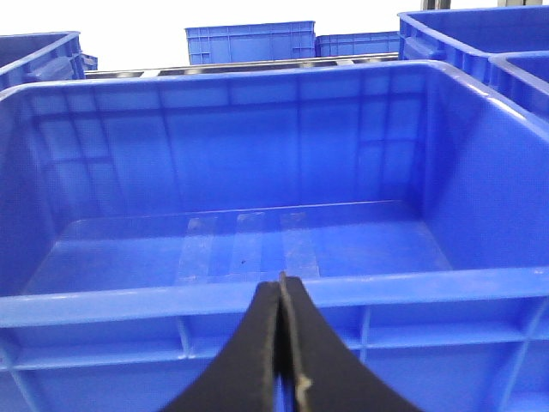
Input: Between pixel column 152, row 394 and the box seen at column 214, row 299, which is further from where the shot was taken?
Output: pixel column 152, row 394
Input: What is the depth value of pixel column 303, row 384?
Output: approximately 0.068 m
Input: Estimate the distance from the camera to pixel column 378, row 182.
Output: approximately 0.483 m
